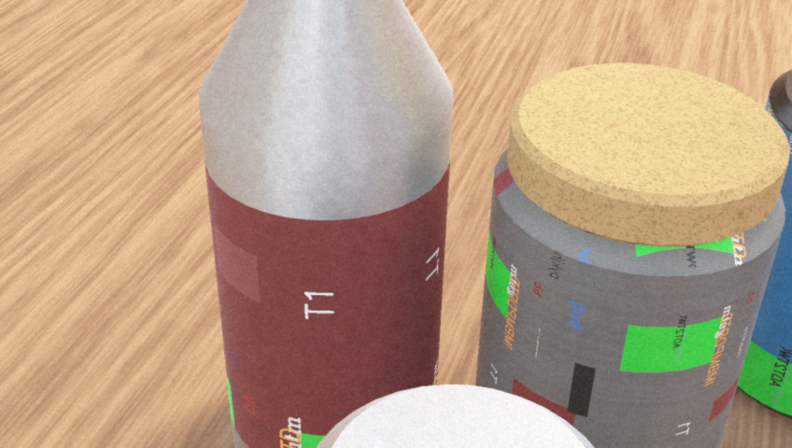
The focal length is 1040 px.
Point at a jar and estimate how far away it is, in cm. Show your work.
Position in the image: (630, 251)
Edge pixels: (487, 244), (771, 269)
Span in pixels = sqrt((771 - 487)^2 + (269 - 244)^2) = 285 px
True span ≈ 7.3 cm
Distance = focal length * true span / span in pixels = 1040 * 7.3 / 285 = 26.6 cm
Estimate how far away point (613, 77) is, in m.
0.285
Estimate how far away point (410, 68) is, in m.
0.262
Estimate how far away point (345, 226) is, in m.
0.266
